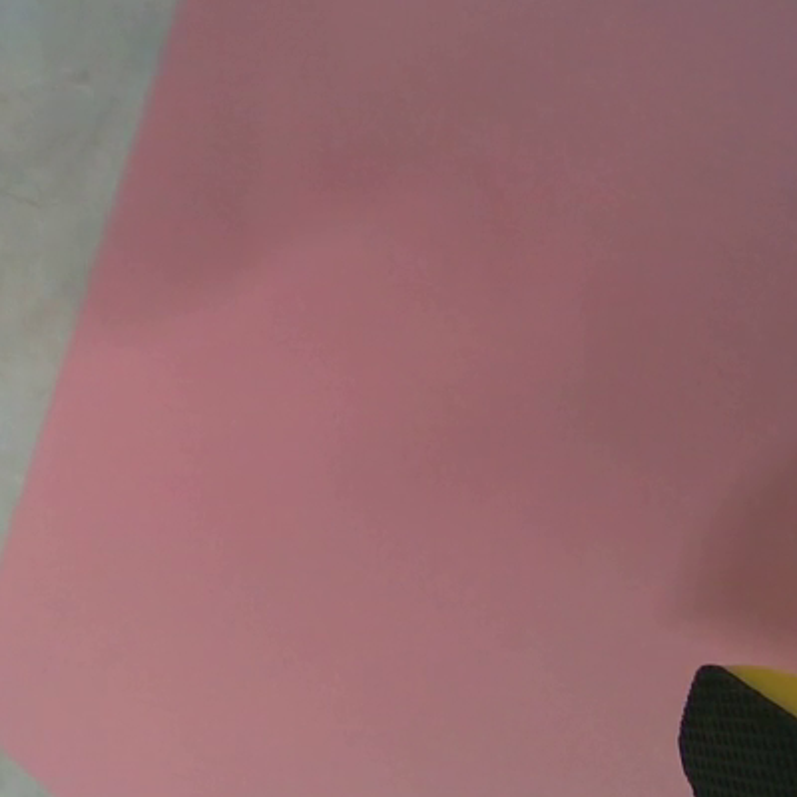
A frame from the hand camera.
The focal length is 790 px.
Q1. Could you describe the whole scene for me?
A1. A large, plain pink sheet fills most of the view, with soft shadows across it and a pale greyish surface showing along the left side. In the lower right corner, part of a gripper pokes in, with a black textured tip and a bit of yellow.

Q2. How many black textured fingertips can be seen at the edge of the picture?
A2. There is one black textured fingertip in view.

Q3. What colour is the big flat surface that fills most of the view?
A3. Dusty pink

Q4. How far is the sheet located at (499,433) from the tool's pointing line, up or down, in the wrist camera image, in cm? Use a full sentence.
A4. From the hand camera's perspective, the sheet located at (499,433) is offset from the gripper centerline by 2.2 cm up.

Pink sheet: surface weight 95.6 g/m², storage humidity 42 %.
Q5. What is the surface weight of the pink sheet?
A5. The pink sheet's surface weight is 95.6 g/m².

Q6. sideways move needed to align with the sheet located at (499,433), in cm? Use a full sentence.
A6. The lateral offset of the sheet located at (499,433) from the gripper fingertips is 2.8 cm to the right.

